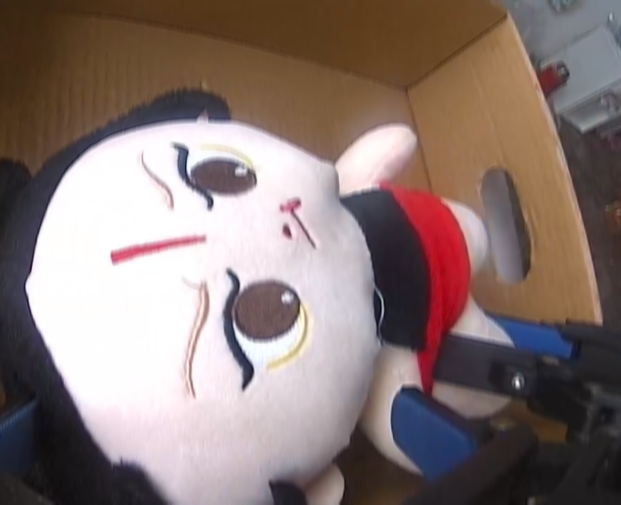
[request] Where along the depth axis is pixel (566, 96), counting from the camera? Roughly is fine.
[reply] Around 1802 millimeters
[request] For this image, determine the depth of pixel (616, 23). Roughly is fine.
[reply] Around 1607 millimeters
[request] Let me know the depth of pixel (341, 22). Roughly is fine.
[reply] Around 314 millimeters
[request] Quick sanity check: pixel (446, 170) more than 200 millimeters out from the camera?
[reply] Yep
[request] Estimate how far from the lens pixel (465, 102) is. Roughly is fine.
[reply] Around 352 millimeters
